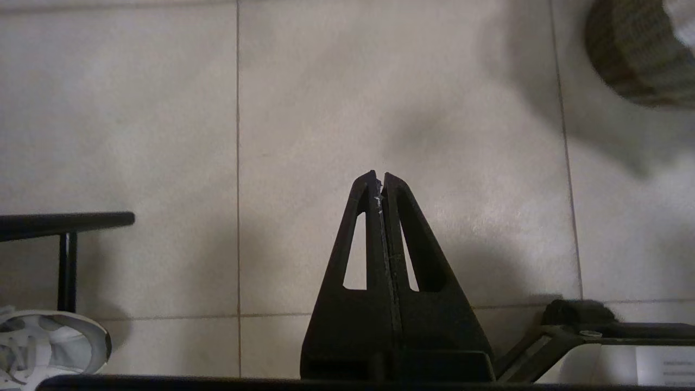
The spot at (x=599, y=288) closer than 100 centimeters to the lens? yep
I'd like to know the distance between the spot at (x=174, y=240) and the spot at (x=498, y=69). approximately 65.4 centimeters
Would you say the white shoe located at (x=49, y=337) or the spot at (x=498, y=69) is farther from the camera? the spot at (x=498, y=69)
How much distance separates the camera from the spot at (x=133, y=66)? approximately 64.8 centimeters
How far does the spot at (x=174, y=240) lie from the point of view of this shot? approximately 62.1 centimeters
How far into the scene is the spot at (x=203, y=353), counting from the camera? approximately 60.4 centimeters
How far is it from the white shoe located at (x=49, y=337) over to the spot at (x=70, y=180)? approximately 31.1 centimeters
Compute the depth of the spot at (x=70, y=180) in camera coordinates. approximately 63.4 centimeters
